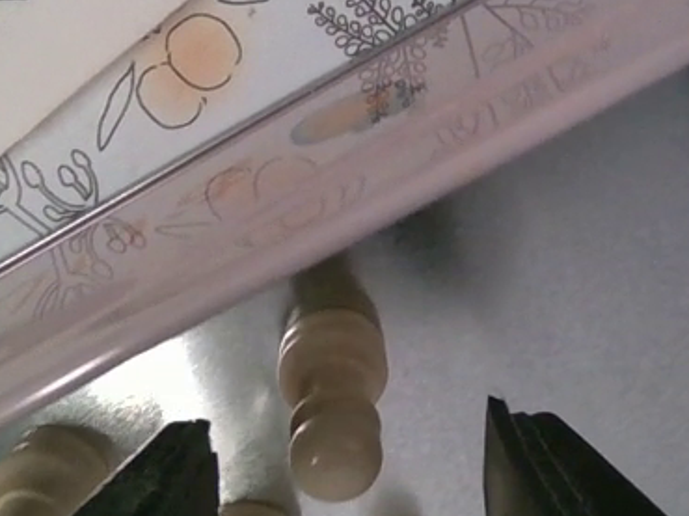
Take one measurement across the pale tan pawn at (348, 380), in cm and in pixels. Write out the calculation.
Real size ≈ 1.5 cm
Endpoints: (280, 380), (386, 380)
Size in pixels = 386 - 280 = 106 px
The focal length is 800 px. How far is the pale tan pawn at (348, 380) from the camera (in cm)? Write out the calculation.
Distance from the camera = focal length * real size / size in pixels = 800 * 1.5 / 106 = 11.3 cm
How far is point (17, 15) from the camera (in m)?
0.108
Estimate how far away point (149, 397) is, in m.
0.125
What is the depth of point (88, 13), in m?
0.108
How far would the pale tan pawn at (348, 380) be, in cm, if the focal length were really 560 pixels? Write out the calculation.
Distance from the camera = focal length * real size / size in pixels = 560 * 1.5 / 106 = 7.9 cm
